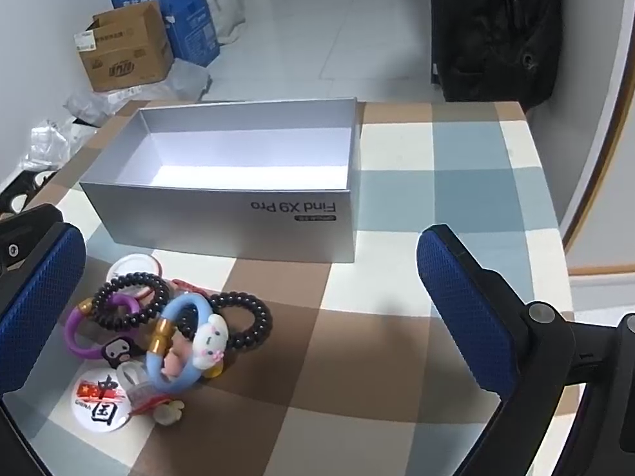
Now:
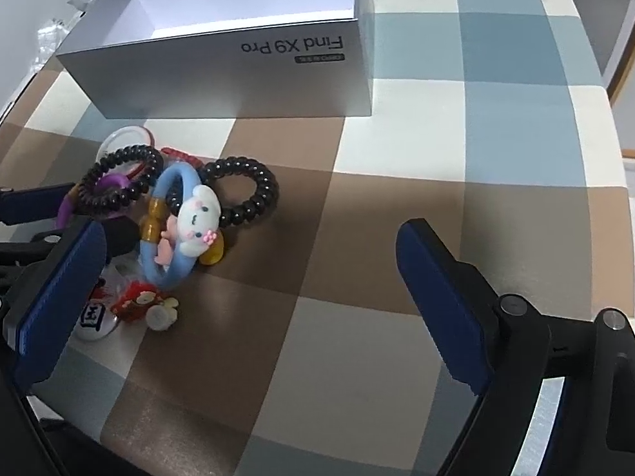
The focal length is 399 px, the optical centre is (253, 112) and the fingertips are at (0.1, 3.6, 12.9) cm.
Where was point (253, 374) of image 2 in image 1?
[248, 466]
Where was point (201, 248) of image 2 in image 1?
[210, 364]
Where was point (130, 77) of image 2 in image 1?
[145, 212]
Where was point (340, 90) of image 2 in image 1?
[328, 241]
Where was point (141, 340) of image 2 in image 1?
[148, 435]
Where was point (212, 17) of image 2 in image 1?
[219, 164]
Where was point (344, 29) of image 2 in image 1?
[338, 198]
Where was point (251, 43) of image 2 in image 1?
[259, 202]
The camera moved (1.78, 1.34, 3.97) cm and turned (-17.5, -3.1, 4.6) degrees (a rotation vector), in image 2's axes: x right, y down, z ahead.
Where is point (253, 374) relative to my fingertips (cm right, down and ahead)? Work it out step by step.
In image 1: (248, 466)
Lens distortion: too large to triangulate
Depth ≈ 13.6 cm
Right of the camera ≈ 0.0 cm
Down from the camera ≈ 10.6 cm
From the fingertips = (right, down, depth) − fingertips = (0.0, 10.6, 13.6) − (0.1, 3.6, 12.9) = (-0.1, 7.0, 0.7) cm
Would closing now pinch that exact spot? no
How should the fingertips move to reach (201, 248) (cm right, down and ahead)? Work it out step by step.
In image 1: (210, 364)
Lens distortion: significant, but it mostly cancels in the depth
With the camera's turn undone = (210, 364) rotated by (17.5, 3.1, -4.6) degrees = (249, 218)
Shift in x = 249 − 201 = 48 px
Pixels from centre = 249 − 253 = -4 px
Depth = (focal length × move right − pixels from centre × move ahead) ÷ shift = (399 × 1.78 − (-4) × 3.97) ÷ 48 = (710.22 − (-15.88)) ÷ 48 = 726.1 ÷ 48 = 15.1 cm
Right of the camera ≈ -2.1 cm
Down from the camera ≈ 5.4 cm
From the fingertips = (right, down, depth) − fingertips = (-2.1, 5.4, 15.1) − (0.1, 3.6, 12.9) = (-2.2, 1.8, 2.2) cm
Would closing now pinch that exact spot? no
